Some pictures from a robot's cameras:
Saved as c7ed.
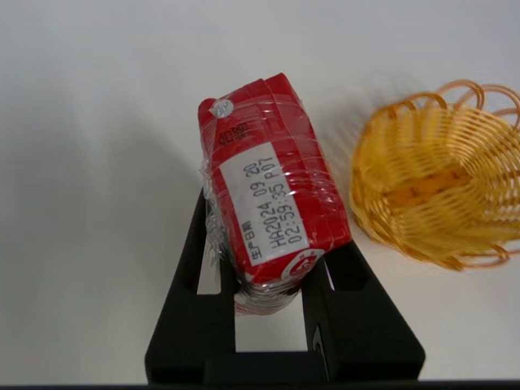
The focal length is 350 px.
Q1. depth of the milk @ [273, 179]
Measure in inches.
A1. 3

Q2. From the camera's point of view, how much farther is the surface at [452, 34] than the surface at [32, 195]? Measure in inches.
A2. 8

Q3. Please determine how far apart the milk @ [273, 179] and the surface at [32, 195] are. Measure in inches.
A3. 7

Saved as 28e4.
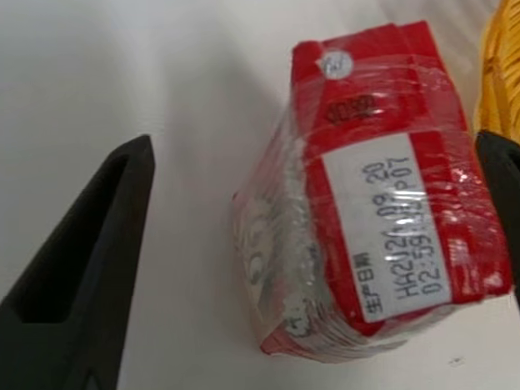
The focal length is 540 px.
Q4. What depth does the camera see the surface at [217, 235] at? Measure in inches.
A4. 6

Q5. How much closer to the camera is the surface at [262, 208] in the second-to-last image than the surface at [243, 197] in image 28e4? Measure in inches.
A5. 3

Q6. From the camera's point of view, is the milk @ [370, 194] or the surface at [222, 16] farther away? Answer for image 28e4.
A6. surface at [222, 16]

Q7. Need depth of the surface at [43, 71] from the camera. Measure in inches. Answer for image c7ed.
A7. 9

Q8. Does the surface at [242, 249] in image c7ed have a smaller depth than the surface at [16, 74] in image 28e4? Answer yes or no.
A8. yes

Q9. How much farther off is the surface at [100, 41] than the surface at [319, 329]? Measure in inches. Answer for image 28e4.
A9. 4

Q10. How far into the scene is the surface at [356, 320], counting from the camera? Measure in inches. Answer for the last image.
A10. 3

